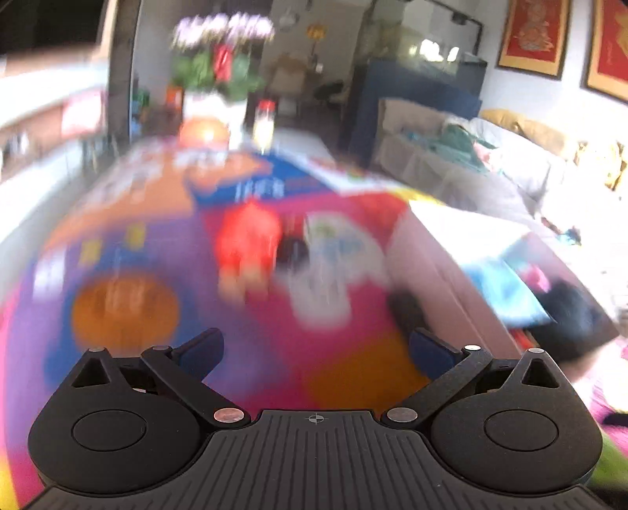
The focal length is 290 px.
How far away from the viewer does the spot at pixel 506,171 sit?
It's about 138.9 centimeters away.

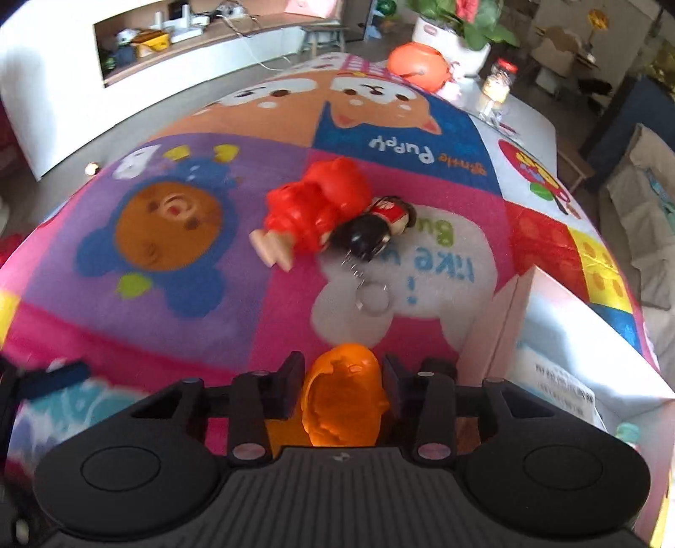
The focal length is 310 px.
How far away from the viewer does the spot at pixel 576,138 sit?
It's about 187.8 centimeters away.

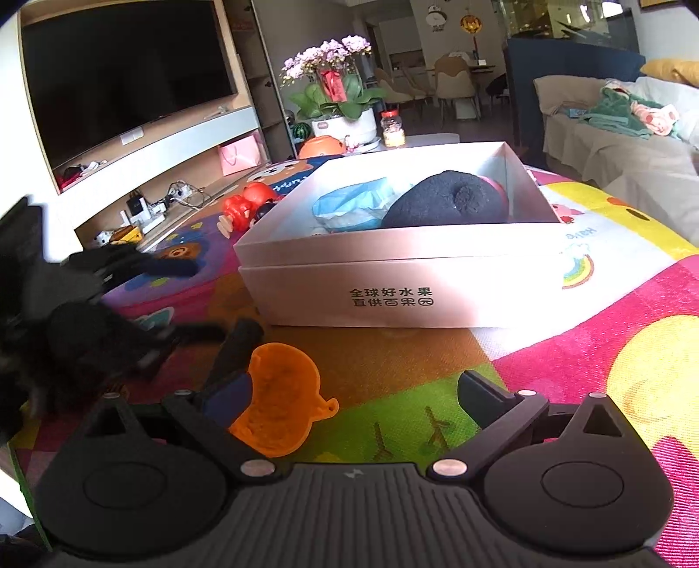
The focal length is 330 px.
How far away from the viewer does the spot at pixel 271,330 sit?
It's about 23.6 centimeters away.

